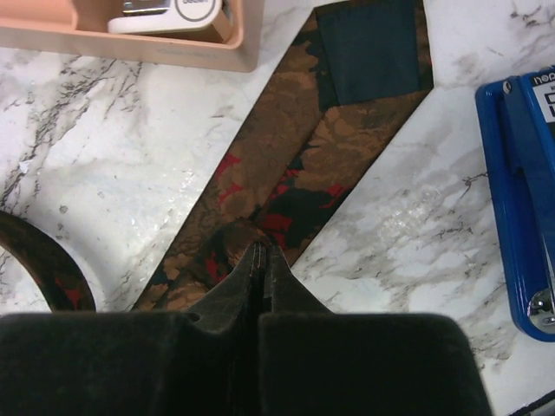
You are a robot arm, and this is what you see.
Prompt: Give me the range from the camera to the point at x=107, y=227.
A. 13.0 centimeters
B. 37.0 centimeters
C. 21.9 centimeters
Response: C

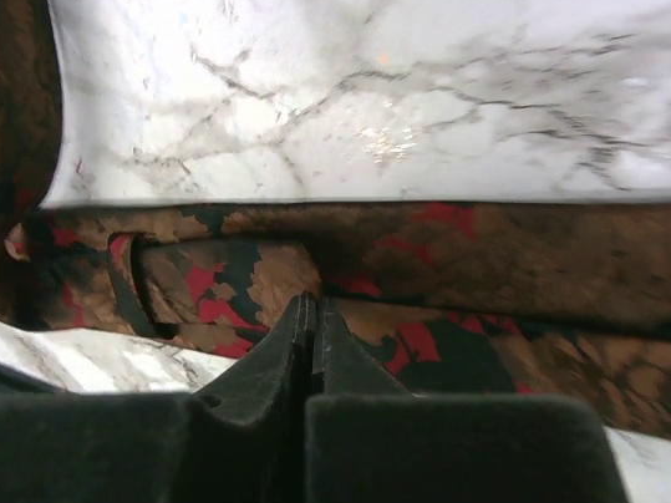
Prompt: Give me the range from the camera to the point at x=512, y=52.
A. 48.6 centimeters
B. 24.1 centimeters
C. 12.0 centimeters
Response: C

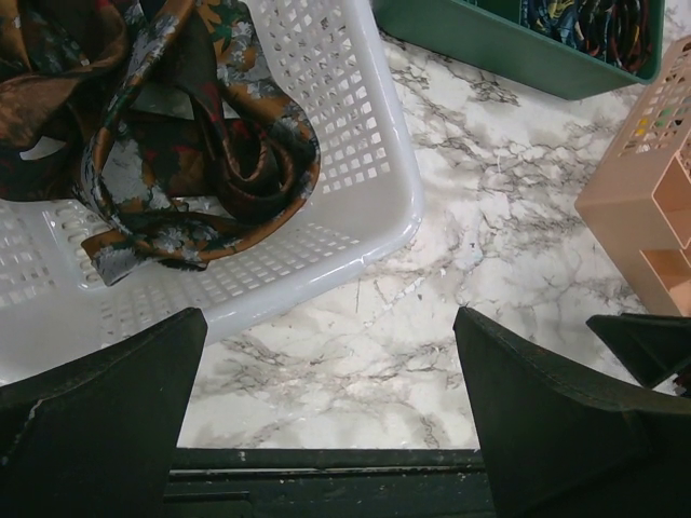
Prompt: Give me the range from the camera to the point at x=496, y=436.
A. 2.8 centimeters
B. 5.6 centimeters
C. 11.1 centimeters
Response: C

